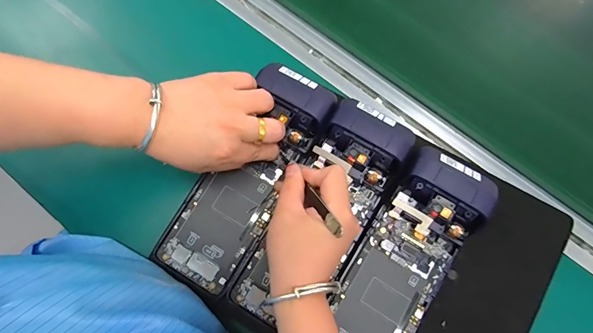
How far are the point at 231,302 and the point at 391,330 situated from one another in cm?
15.0

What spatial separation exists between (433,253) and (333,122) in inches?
6.19

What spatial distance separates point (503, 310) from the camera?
1.142 feet

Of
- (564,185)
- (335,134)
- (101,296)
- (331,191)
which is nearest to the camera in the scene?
(101,296)

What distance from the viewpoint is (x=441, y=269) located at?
0.340m

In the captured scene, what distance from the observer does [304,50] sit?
1.405 feet

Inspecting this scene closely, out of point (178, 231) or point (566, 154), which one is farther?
point (566, 154)

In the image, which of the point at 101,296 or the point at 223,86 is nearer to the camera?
the point at 101,296

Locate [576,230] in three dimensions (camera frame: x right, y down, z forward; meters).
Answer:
(0.282, 0.065, 0.362)

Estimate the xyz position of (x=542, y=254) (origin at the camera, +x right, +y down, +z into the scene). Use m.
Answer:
(0.246, 0.088, 0.360)

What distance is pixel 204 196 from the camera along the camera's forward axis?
0.359 m

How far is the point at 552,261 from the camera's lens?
13.97 inches

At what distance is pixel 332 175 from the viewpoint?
297 mm

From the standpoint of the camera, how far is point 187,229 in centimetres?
35.2

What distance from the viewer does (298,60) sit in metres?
0.425

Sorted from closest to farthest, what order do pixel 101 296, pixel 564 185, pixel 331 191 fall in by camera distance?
1. pixel 101 296
2. pixel 331 191
3. pixel 564 185

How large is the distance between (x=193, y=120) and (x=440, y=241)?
0.254 m

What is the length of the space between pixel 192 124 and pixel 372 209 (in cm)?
18.8

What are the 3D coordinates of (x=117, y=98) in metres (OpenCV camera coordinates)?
(-0.131, -0.050, 0.264)

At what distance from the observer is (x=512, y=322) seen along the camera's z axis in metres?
0.341

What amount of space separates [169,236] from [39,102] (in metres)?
0.161

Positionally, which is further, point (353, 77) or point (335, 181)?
point (353, 77)

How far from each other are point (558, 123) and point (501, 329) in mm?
241
